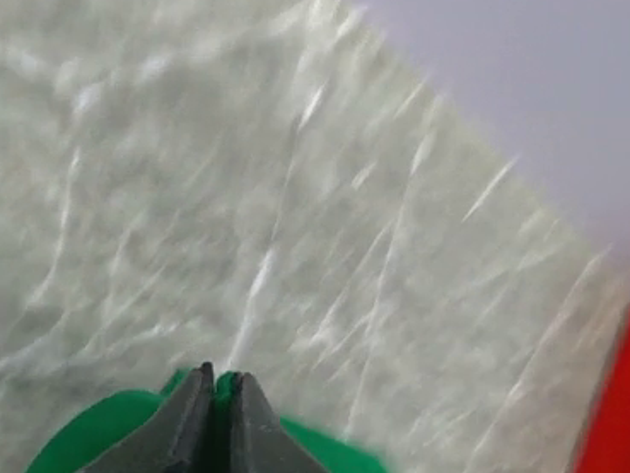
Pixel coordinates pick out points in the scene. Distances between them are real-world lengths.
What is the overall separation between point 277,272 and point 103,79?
152 millimetres

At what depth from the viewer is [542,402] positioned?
1.915 ft

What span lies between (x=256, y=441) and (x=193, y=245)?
0.955 feet

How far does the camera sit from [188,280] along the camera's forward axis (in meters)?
0.379

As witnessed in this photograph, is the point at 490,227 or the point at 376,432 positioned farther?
the point at 490,227

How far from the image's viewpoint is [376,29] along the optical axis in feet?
1.511

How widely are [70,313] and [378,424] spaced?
9.32 inches

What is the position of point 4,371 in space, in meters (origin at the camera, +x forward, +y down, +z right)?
(0.317, 0.067, -0.156)

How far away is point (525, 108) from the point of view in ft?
1.604

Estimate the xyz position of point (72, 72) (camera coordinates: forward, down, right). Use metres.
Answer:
(0.339, -0.083, -0.123)

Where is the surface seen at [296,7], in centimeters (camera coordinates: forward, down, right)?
(42.2, -13.8, -1.2)

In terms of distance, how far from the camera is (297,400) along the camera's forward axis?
0.428 m

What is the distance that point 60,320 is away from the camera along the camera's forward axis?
33.5cm

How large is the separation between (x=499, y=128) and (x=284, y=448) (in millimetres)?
460

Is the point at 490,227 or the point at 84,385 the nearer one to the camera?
the point at 84,385

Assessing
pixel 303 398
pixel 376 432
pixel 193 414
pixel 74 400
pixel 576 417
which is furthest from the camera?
pixel 576 417

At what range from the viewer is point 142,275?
0.362 metres

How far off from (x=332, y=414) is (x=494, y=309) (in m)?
0.172

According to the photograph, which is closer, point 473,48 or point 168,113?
point 168,113

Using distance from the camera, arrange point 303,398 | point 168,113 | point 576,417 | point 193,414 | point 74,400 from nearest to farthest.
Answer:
1. point 193,414
2. point 74,400
3. point 168,113
4. point 303,398
5. point 576,417

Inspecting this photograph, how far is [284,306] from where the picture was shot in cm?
42.0

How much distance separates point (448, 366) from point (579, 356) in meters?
0.172

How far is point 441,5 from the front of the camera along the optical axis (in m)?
0.429
